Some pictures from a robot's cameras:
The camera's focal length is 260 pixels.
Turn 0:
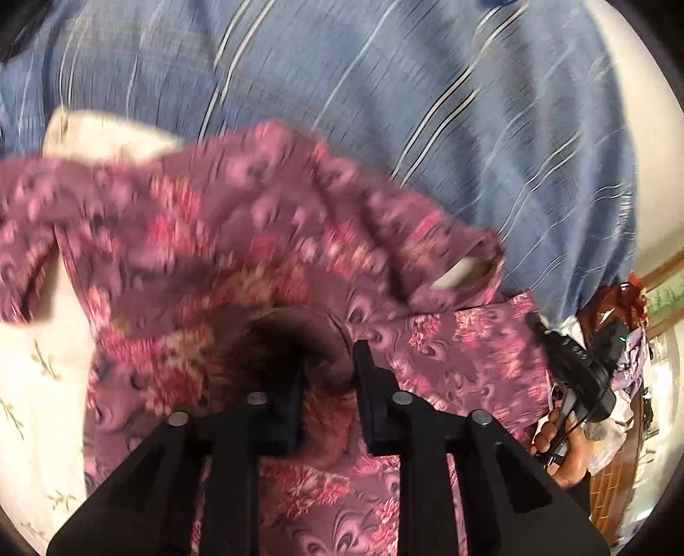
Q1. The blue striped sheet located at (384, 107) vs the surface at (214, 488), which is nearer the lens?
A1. the surface at (214, 488)

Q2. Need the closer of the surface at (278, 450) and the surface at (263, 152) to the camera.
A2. the surface at (278, 450)

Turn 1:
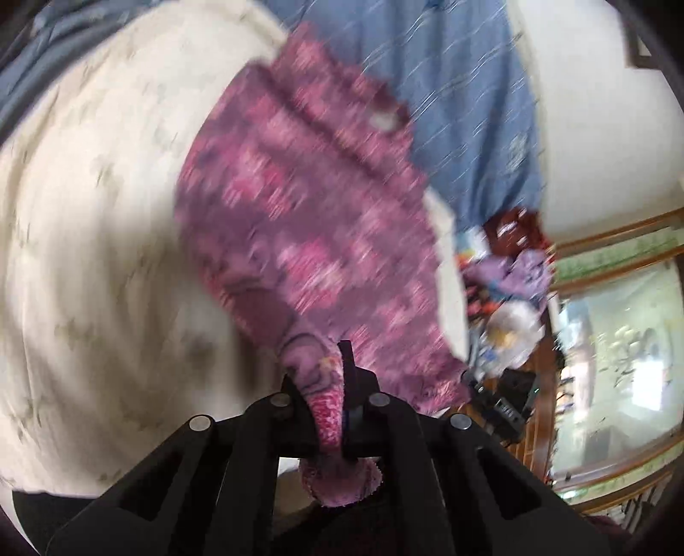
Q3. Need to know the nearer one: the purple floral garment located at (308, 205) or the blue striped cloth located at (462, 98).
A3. the purple floral garment

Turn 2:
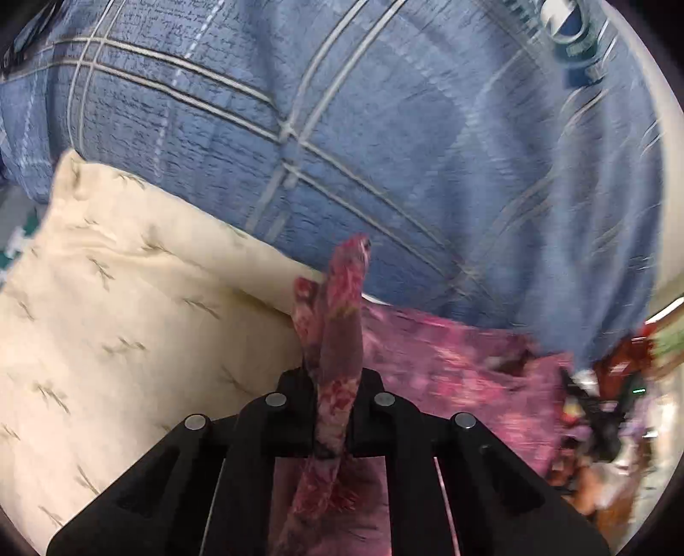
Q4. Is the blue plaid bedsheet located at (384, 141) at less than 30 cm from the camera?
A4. yes

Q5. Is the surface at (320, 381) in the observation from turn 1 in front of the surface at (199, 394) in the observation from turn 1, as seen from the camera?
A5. yes

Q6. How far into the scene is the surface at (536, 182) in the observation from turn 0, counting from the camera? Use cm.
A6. around 18.6 cm

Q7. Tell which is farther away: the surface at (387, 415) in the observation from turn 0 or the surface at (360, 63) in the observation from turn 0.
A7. the surface at (360, 63) in the observation from turn 0

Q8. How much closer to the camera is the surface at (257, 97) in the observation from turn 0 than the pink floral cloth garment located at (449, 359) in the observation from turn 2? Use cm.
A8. 4.3 cm

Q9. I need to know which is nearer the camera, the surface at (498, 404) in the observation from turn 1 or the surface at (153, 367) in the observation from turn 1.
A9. the surface at (153, 367) in the observation from turn 1

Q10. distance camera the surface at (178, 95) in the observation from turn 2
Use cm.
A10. around 9.4 cm

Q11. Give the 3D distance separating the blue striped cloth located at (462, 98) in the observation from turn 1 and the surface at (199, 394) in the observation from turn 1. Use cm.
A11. around 62.6 cm

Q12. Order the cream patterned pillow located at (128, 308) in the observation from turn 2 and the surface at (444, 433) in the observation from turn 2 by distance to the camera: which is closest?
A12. the surface at (444, 433) in the observation from turn 2

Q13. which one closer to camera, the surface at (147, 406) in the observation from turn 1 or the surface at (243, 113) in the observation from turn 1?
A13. the surface at (147, 406) in the observation from turn 1

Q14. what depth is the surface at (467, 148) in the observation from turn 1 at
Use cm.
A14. around 51.4 cm

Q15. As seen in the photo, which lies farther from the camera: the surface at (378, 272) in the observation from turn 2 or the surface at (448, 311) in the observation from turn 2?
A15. the surface at (448, 311) in the observation from turn 2

